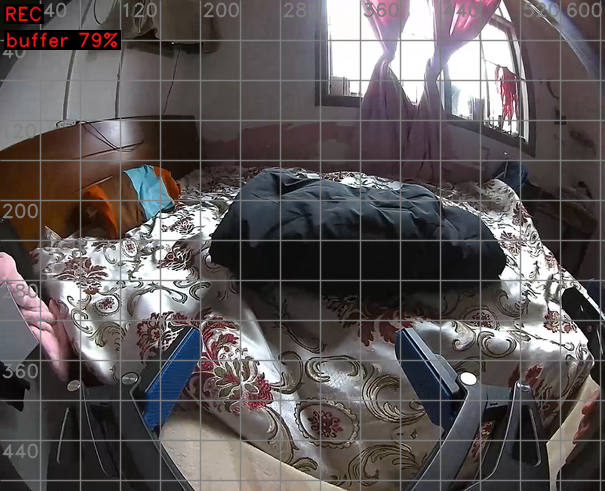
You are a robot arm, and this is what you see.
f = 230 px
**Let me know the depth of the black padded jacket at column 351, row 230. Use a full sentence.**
Measured from the camera, the black padded jacket at column 351, row 230 is 12.3 inches away.

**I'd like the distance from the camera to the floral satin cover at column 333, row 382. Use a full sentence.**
Relative to the camera, the floral satin cover at column 333, row 382 sits at a depth of 9.0 inches.

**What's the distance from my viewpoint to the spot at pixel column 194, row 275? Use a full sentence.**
The depth of the spot at pixel column 194, row 275 is 14.7 inches.

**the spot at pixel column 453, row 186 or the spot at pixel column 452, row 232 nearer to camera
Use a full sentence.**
In the depth comparison of the spot at pixel column 453, row 186 and the spot at pixel column 452, row 232, the closer one is the spot at pixel column 452, row 232.

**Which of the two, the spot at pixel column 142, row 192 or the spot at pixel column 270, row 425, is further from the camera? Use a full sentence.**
When the spot at pixel column 142, row 192 and the spot at pixel column 270, row 425 are compared by camera distance, the farther is the spot at pixel column 142, row 192.

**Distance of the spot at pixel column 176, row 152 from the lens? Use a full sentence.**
The camera depth at the spot at pixel column 176, row 152 is 47.4 inches.

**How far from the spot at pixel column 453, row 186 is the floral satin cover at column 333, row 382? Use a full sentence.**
A string stretched from the floral satin cover at column 333, row 382 to the spot at pixel column 453, row 186 would measure 58.6 inches.

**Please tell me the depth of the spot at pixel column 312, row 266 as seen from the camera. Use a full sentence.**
The z-distance from the camera to the spot at pixel column 312, row 266 is 12.3 inches.

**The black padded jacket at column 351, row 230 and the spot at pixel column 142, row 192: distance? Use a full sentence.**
The direct distance between the black padded jacket at column 351, row 230 and the spot at pixel column 142, row 192 works out to 35.3 inches.

